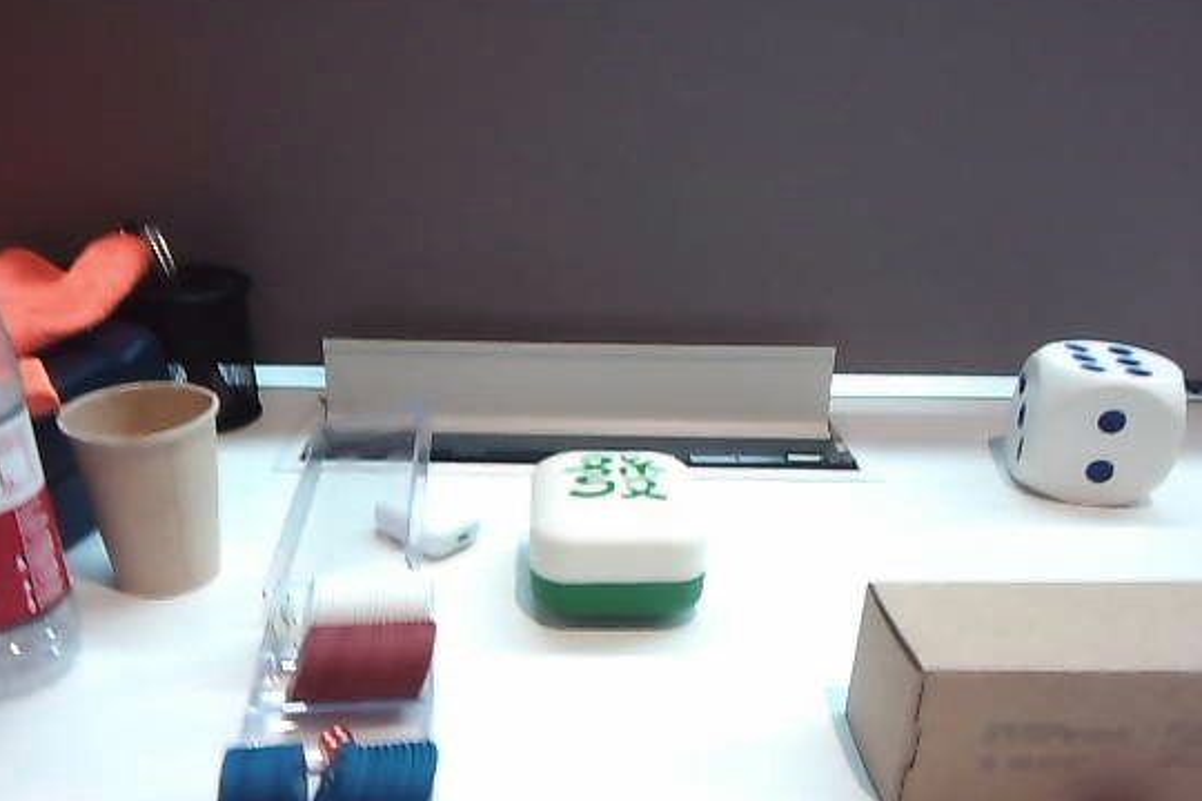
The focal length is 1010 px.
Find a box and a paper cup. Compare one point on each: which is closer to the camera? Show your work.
Box: at (1002, 697), depth ≈ 36.1 cm
Paper cup: at (145, 446), depth ≈ 47.1 cm
Comparison: 36.1 < 47.1
Answer: box
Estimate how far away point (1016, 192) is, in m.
0.699
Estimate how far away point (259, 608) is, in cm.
50.9
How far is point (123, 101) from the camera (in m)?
0.676
